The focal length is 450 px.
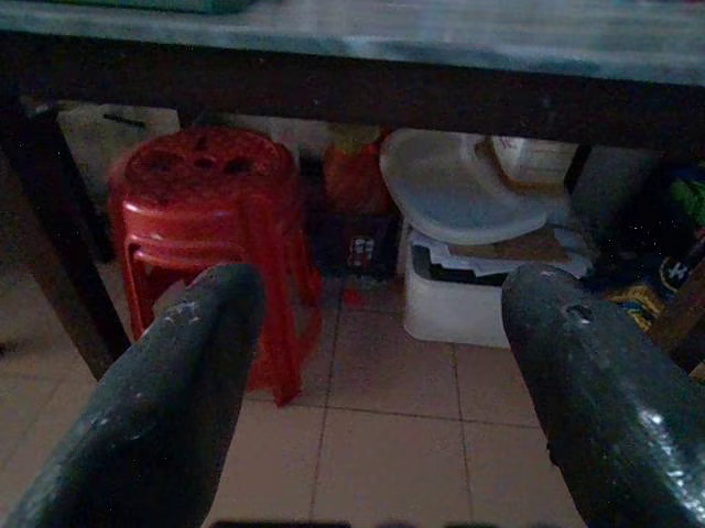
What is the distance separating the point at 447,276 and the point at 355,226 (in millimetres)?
284

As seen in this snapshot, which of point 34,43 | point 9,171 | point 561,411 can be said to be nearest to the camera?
point 561,411

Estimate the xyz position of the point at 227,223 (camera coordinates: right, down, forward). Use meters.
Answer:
(-0.181, -0.054, 0.630)

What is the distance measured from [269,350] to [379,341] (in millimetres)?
316

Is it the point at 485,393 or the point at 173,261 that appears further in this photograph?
the point at 485,393

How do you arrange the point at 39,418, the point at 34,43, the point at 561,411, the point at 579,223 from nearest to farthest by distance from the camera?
1. the point at 561,411
2. the point at 34,43
3. the point at 39,418
4. the point at 579,223

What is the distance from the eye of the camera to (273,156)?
734 millimetres

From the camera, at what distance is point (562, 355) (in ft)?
0.244

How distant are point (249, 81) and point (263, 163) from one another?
0.887 feet

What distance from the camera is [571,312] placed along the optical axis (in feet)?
0.254

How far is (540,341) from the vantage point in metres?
0.083

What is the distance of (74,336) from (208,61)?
573 mm

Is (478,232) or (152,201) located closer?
(152,201)

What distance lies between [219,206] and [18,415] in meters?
0.613

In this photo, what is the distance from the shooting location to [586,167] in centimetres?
112.3

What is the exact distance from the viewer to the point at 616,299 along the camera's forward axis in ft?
3.006

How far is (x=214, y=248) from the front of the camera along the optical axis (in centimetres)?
64.0

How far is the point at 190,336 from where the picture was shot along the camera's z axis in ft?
0.223

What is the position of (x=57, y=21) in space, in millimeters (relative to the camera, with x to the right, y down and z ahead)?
(-265, -214, 395)

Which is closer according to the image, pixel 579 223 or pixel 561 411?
pixel 561 411

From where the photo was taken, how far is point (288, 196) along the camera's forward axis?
70.6cm

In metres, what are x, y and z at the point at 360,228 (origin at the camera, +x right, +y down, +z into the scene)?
(0.011, -0.082, 1.078)

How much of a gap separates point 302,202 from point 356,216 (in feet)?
1.008
